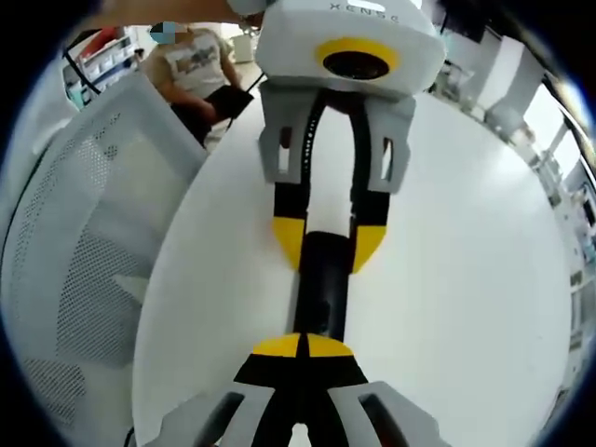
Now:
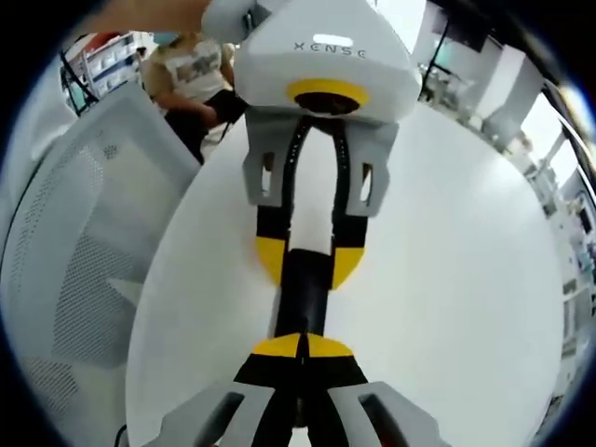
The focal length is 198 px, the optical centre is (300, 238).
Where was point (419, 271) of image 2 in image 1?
[437, 255]
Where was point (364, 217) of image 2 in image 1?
[386, 193]
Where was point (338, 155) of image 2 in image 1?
[356, 132]
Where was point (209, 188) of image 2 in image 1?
[219, 176]
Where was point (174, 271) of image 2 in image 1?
[182, 261]
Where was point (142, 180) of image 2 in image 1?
[147, 170]
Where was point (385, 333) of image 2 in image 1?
[407, 319]
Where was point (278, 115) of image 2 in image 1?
[296, 88]
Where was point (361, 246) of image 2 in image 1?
[384, 224]
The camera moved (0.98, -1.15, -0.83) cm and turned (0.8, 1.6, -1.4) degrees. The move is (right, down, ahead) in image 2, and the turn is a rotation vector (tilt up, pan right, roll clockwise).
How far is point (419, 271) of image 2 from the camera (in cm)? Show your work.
Same point in image 1: (437, 255)
Lens distortion: too large to triangulate
Estimated depth ≈ 17.8 cm
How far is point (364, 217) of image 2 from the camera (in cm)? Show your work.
Same point in image 1: (386, 193)
Lens distortion: too large to triangulate
Estimated depth ≈ 12.1 cm
